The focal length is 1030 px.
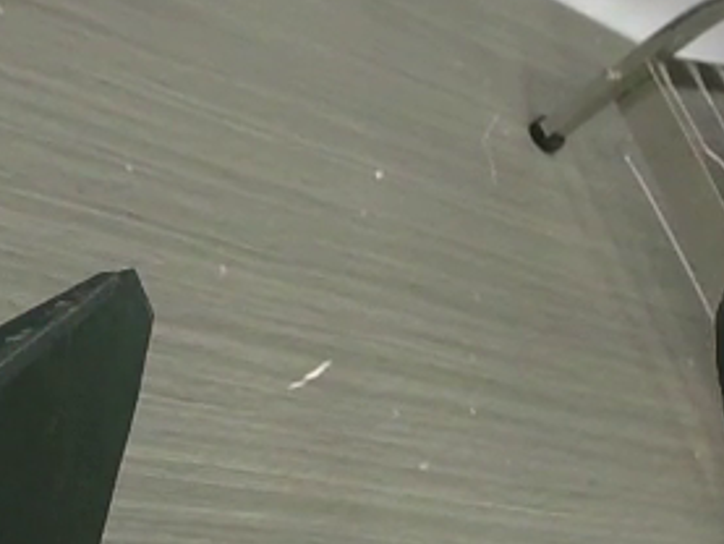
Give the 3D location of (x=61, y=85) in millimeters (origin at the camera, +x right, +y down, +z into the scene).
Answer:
(-122, -77, 422)

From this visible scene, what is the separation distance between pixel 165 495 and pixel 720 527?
29.8cm

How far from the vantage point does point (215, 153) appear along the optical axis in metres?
0.45

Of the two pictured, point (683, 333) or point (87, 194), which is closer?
point (87, 194)

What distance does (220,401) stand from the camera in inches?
15.52

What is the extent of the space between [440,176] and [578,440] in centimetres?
14.9

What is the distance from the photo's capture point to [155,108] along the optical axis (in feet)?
1.46

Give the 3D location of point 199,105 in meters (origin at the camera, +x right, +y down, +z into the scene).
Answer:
(-0.072, -0.074, 0.458)

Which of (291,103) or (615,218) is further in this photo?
(615,218)

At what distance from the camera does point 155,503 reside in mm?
361

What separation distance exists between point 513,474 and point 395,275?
103 millimetres

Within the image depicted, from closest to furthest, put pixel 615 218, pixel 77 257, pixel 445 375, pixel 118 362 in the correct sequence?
1. pixel 118 362
2. pixel 77 257
3. pixel 445 375
4. pixel 615 218

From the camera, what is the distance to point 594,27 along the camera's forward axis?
0.70 meters

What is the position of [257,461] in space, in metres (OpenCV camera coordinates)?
(-0.038, 0.069, 0.391)

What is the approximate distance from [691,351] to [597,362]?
0.08 metres

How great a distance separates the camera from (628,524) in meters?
0.48

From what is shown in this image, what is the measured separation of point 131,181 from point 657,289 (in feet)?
1.05

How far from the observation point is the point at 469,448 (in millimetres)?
451

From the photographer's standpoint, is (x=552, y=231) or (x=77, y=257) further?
(x=552, y=231)

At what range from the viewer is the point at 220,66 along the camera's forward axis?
1.566 ft

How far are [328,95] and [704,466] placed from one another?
0.28m

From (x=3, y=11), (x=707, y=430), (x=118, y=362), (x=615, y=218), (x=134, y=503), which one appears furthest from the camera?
(x=615, y=218)

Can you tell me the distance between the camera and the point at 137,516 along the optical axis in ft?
1.17
